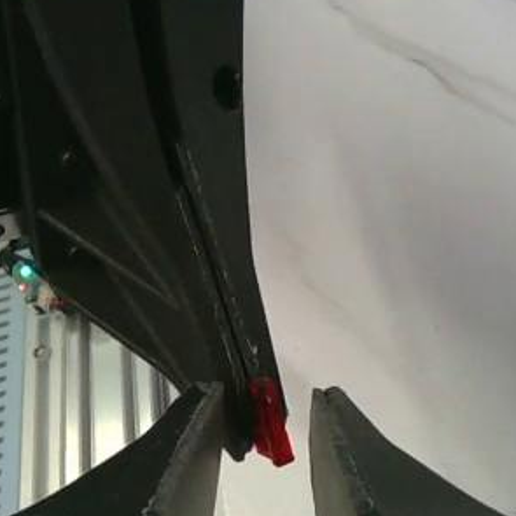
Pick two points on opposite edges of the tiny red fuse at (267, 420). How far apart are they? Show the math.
True size ≈ 2.0 cm
Edges: (260, 380), (277, 466)
Size in pixels = √((277 - 260)² + (466 - 380)²) = 88 px
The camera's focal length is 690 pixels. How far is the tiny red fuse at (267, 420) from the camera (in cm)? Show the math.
Depth = focal length × true size / size in pixels = 690 × 2.0 / 88 = 15.7 cm
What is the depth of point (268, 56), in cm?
56.1
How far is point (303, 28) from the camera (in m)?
0.568
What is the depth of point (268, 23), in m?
0.582
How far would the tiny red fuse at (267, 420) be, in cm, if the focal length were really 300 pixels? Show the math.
Depth = focal length × true size / size in pixels = 300 × 2.0 / 88 = 6.8 cm
